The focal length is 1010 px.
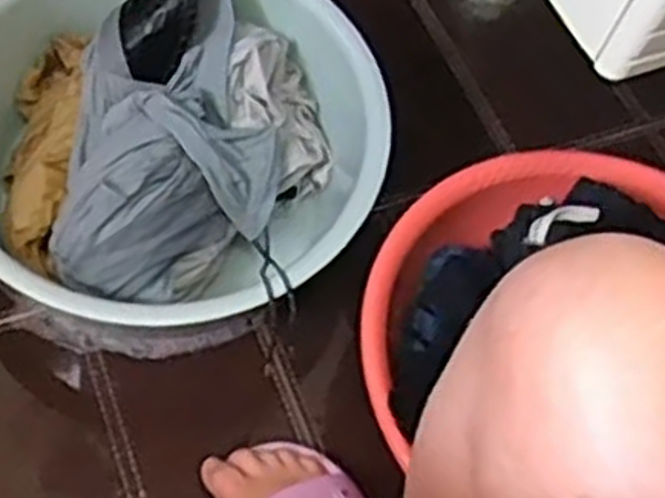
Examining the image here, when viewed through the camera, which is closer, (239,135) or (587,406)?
(587,406)

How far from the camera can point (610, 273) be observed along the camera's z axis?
41.7 cm

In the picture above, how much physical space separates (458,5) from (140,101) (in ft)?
1.556

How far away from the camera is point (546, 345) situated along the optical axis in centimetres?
41.5

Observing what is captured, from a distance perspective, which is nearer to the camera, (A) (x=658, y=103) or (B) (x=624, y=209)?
(B) (x=624, y=209)

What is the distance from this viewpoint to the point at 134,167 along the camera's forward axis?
0.817 metres

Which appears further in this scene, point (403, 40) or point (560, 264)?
point (403, 40)

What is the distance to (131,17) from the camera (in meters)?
0.872

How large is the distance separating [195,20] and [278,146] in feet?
0.447

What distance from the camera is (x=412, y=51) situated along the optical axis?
43.07 inches

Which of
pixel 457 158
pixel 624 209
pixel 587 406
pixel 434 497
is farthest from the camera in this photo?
pixel 457 158

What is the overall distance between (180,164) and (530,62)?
0.485 meters

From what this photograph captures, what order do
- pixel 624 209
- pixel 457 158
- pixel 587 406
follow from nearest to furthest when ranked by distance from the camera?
pixel 587 406, pixel 624 209, pixel 457 158

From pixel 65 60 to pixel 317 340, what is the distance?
35.2 centimetres

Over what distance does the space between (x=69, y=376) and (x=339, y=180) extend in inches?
13.36

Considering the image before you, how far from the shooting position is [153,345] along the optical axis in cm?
88.6

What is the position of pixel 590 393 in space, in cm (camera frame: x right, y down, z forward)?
(9.7, 5.4, 40.6)

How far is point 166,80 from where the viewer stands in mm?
896

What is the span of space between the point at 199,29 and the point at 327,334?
12.02 inches

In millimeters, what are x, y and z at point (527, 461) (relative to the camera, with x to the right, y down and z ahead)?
(76, 84, 424)

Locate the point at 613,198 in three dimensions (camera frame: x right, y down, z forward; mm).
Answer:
(216, -41, 818)

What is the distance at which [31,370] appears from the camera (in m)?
1.018

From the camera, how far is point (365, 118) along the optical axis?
2.951ft
